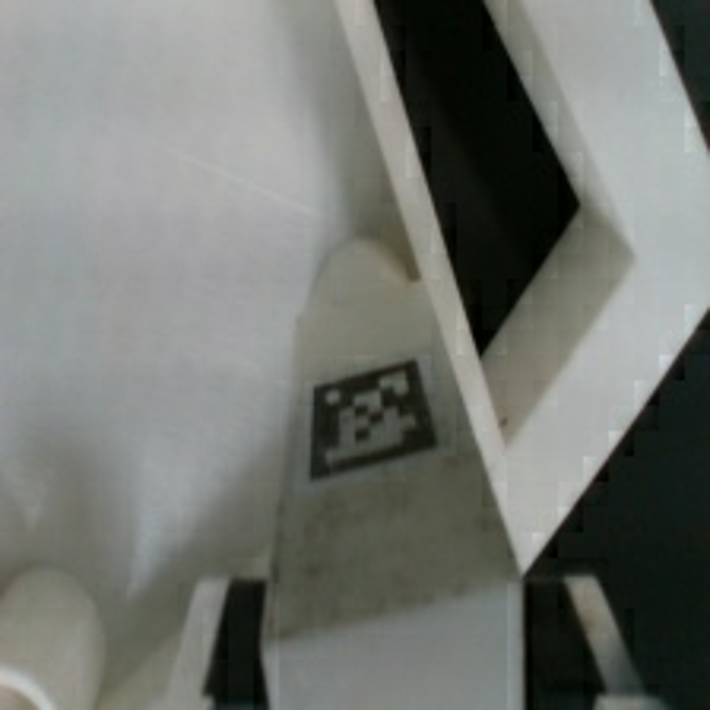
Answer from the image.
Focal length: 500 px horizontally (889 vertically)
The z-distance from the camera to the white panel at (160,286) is 4.9in.
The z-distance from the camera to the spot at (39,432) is 5.1in.
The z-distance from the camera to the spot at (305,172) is 4.7in.
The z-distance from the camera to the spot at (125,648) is 5.7in.
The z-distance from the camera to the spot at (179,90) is 4.5in.
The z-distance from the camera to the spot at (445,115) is 5.2in.
